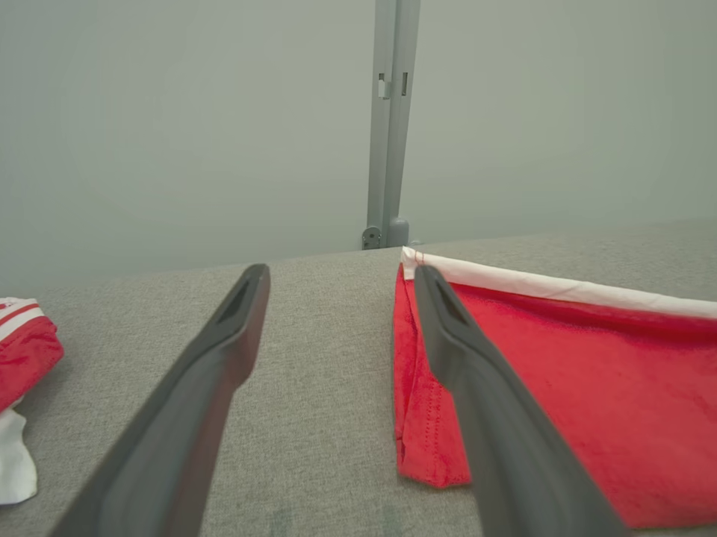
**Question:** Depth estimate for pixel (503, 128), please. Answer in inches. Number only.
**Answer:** 26.2

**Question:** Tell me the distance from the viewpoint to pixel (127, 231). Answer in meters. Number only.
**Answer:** 0.577

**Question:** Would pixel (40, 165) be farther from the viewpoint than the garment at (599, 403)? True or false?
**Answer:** true

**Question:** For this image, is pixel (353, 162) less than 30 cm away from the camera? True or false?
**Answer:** false

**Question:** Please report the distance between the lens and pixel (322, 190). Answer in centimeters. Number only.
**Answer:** 62.8

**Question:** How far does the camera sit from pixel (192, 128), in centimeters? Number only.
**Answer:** 52.2

